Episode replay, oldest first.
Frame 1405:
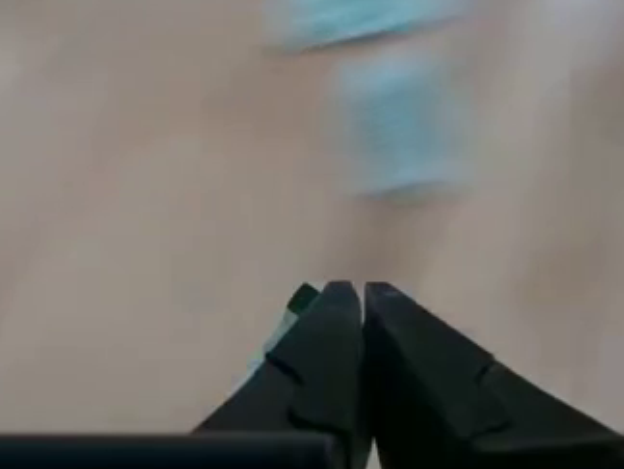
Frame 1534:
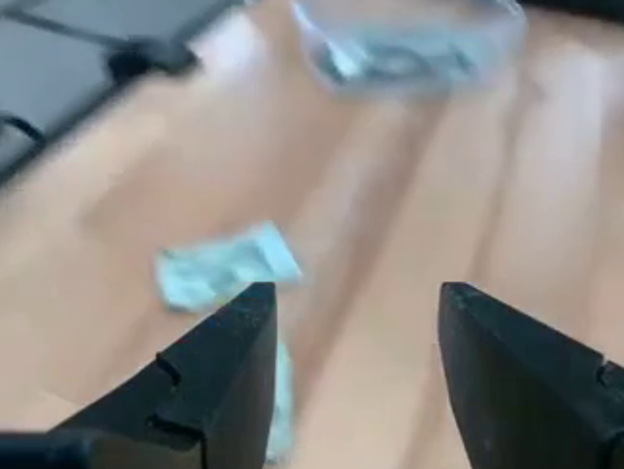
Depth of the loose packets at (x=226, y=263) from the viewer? The camera is 0.274 metres from the loose packets at (x=226, y=263).
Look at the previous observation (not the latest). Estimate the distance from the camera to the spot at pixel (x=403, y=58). It's 0.227 metres away.
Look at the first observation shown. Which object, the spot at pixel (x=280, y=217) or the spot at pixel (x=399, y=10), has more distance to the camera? The spot at pixel (x=399, y=10) lies farther out.
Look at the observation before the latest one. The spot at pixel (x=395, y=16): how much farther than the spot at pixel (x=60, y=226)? Looks like 0.064 metres.
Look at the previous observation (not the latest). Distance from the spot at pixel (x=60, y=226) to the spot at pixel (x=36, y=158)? 0.026 metres or so.
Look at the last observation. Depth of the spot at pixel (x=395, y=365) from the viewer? Estimated at 0.245 metres.
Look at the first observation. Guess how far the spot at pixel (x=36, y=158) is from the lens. 0.182 metres or so.
